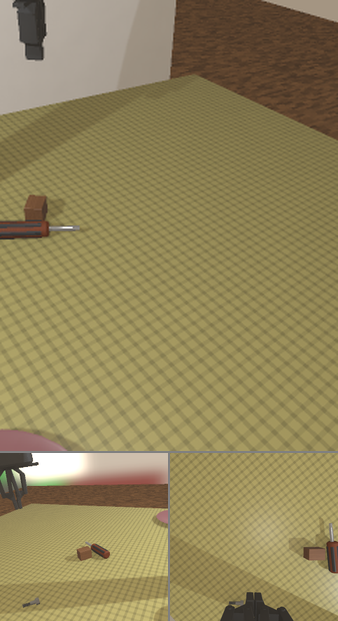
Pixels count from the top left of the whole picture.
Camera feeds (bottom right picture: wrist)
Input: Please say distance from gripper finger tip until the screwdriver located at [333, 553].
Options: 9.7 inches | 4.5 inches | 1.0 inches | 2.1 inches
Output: 9.7 inches
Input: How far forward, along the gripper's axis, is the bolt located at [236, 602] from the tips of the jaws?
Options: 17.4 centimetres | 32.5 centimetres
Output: 17.4 centimetres
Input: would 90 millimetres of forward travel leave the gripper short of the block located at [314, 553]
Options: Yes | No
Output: Yes
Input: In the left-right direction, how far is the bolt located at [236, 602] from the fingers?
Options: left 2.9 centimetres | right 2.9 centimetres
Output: left 2.9 centimetres
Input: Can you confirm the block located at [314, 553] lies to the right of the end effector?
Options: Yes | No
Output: Yes
